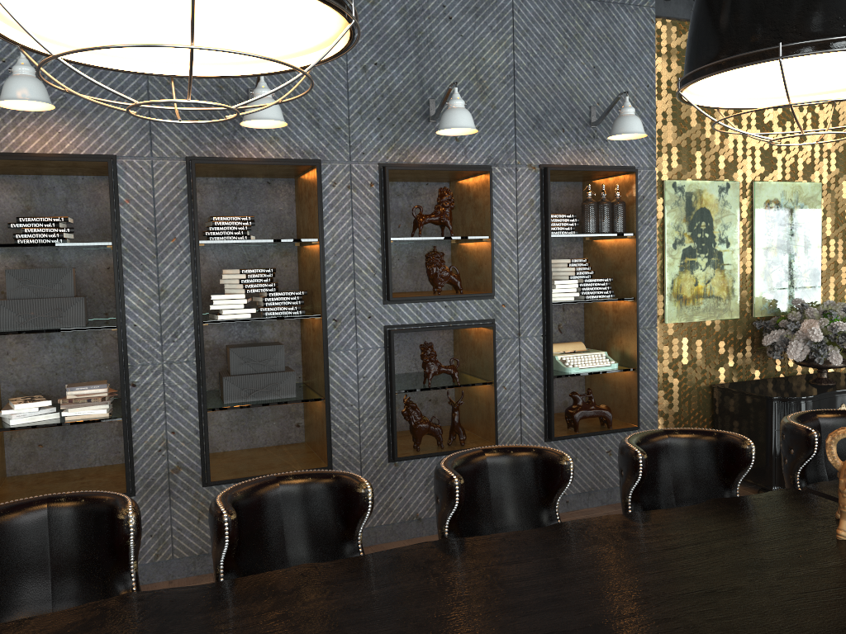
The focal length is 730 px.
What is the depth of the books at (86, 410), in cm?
399.7
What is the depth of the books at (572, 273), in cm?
505.4
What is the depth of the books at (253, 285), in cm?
429.0
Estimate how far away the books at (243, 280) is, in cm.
431.0
